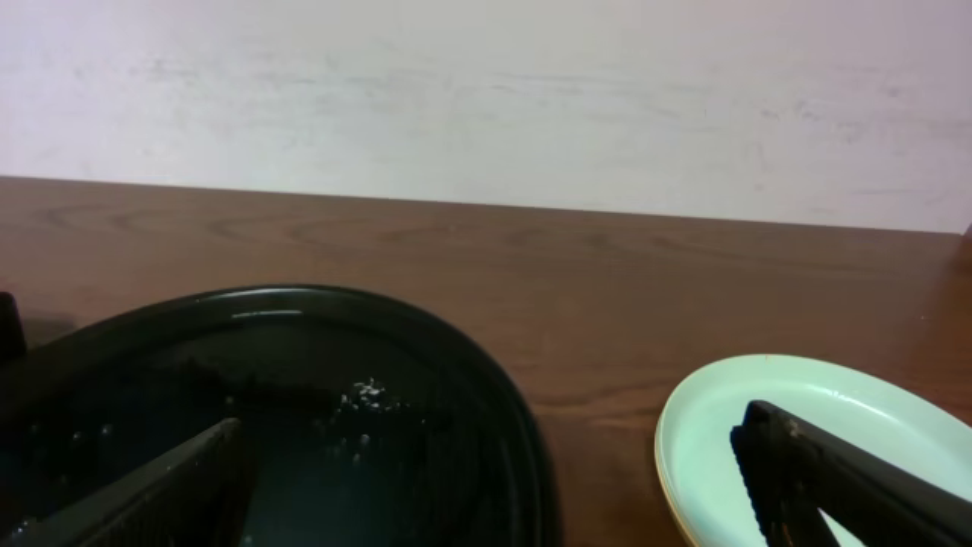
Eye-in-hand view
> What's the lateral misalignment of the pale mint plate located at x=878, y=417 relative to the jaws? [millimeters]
right 249 millimetres
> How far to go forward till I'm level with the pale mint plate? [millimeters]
171 millimetres
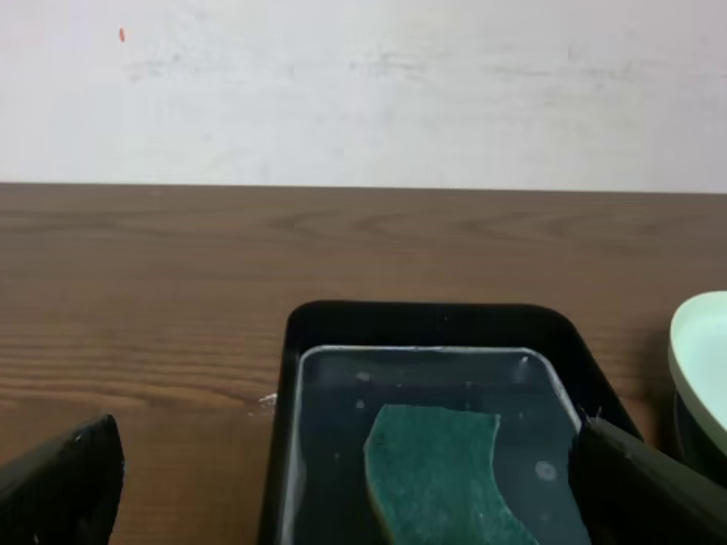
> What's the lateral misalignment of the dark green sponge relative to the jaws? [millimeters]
right 42 millimetres
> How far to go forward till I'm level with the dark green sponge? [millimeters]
87 millimetres
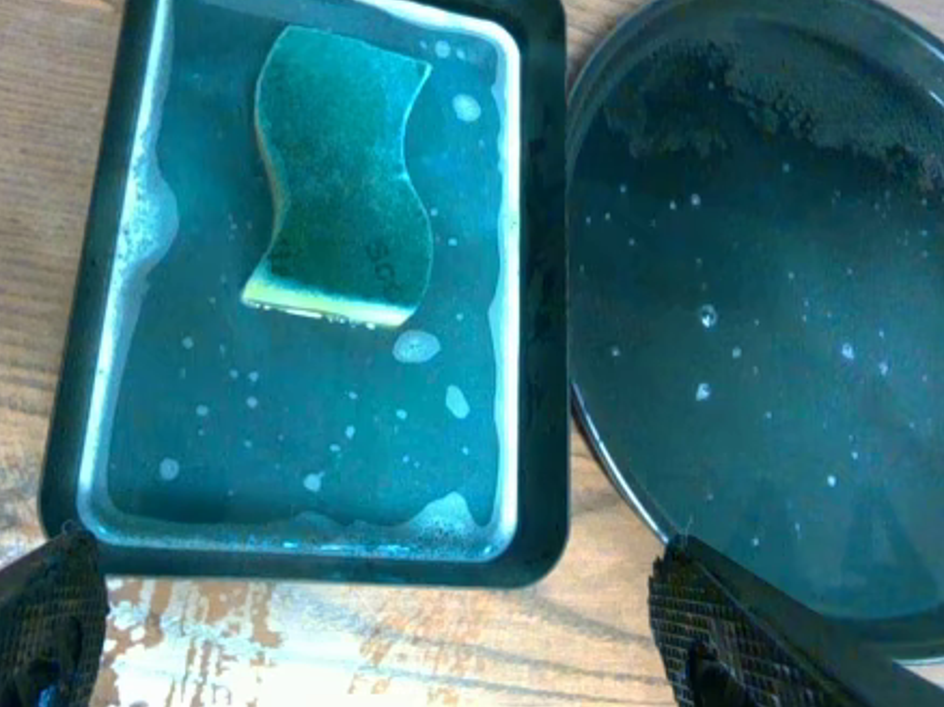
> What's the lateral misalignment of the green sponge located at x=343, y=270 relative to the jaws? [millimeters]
left 14 millimetres
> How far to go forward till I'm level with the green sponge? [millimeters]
182 millimetres
